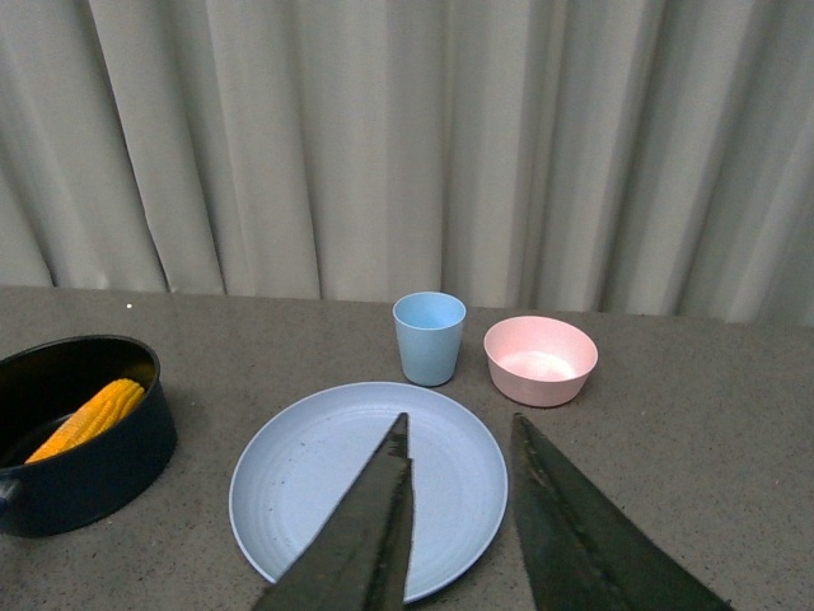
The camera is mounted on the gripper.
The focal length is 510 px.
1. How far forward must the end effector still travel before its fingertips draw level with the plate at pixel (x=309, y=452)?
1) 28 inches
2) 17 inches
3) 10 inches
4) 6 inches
3
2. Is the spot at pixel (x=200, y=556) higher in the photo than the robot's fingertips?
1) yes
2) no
2
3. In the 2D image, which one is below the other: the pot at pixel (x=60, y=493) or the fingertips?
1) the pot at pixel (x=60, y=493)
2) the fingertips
1
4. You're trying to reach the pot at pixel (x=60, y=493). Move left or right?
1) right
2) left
2
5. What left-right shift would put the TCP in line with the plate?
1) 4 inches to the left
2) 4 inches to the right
1
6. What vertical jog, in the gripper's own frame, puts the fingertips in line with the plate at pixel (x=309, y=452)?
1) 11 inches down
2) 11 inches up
1
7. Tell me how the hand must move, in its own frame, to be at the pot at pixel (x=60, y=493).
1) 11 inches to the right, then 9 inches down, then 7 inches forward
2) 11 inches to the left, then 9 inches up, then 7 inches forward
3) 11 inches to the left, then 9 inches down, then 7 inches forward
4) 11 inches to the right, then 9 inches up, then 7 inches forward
3
